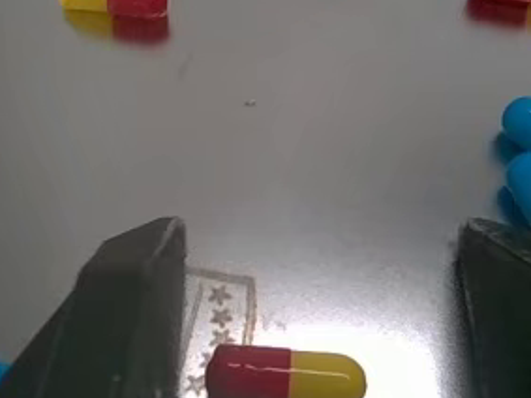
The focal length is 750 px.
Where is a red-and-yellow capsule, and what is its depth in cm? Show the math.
Location: (259, 385)
Edge pixels: (206, 382), (365, 392)
Apparent span = sqrt((365 - 206)**2 + (392 - 382)**2) = 159 px
Physical span ~ 2.0 cm
Depth = focal length * physical span / apparent span = 750 * 2.0 / 159 = 9.4 cm
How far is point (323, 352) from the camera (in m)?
0.098
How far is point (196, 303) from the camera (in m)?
0.102
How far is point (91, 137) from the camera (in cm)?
12.0
